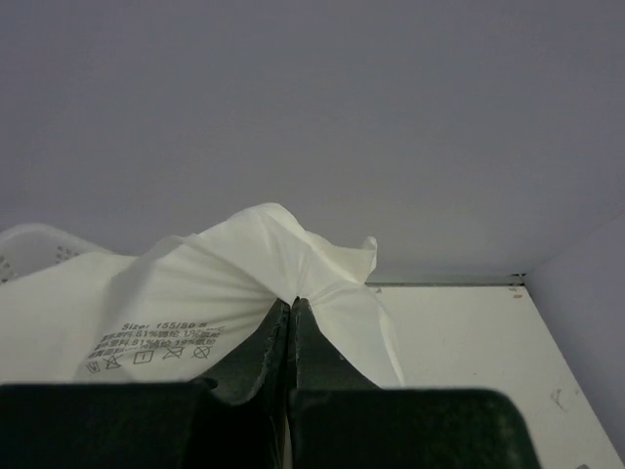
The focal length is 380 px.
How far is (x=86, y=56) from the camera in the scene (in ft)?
1.055

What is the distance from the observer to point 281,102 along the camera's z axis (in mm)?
402

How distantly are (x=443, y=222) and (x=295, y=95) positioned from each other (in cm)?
39.2

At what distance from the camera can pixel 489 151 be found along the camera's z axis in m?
0.544

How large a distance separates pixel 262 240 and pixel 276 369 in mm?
91

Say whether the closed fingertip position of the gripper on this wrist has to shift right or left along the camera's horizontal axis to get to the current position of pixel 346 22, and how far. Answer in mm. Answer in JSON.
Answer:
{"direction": "right", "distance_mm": 33}

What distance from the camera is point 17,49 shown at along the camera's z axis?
30.7cm

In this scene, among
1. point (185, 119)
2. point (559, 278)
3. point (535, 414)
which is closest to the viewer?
point (185, 119)

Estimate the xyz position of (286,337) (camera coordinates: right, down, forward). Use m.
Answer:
(-0.009, 0.027, 0.103)

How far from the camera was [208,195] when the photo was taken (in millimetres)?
494

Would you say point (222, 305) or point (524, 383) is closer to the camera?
point (222, 305)

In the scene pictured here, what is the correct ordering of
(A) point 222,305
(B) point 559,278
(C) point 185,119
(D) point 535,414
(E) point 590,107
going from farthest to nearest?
1. (B) point 559,278
2. (D) point 535,414
3. (E) point 590,107
4. (C) point 185,119
5. (A) point 222,305

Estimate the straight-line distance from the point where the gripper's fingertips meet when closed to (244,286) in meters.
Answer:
0.027

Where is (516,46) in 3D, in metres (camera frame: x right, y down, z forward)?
(0.212, -0.205, 0.404)

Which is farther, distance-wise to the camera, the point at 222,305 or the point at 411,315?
the point at 411,315

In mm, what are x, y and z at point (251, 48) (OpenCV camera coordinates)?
(-62, -173, 347)

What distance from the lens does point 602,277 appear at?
0.847 metres

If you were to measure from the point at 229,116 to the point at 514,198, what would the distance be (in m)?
0.516

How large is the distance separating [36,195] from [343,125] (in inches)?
14.33

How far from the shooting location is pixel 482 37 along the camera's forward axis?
387 millimetres

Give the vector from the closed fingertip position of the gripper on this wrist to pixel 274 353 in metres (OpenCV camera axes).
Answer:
(-0.002, 0.003, -0.058)

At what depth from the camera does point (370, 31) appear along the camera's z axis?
1.170 feet

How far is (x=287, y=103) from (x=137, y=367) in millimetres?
323

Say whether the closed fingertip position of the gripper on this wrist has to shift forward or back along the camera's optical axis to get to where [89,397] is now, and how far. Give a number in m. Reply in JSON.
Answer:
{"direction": "back", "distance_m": 0.115}

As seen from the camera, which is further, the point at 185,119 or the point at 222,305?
the point at 185,119

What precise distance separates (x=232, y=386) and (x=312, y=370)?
18 millimetres

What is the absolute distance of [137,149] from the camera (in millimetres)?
411
